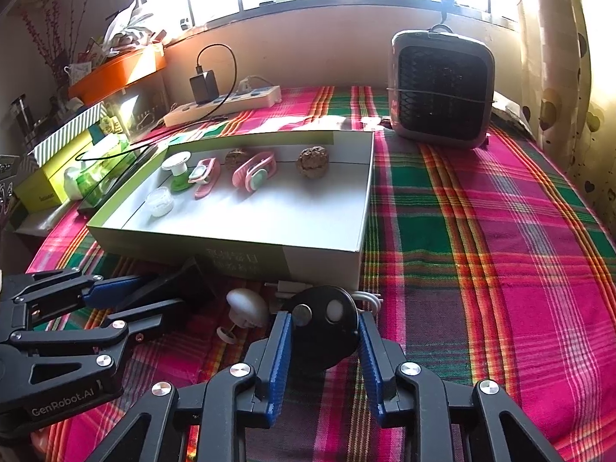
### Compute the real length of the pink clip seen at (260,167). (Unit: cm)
roughly 4.4cm

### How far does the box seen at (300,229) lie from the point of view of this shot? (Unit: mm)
roughly 186mm

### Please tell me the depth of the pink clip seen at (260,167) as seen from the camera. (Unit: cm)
roughly 22.3cm

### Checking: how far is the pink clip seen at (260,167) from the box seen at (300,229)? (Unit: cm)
roughly 8.1cm

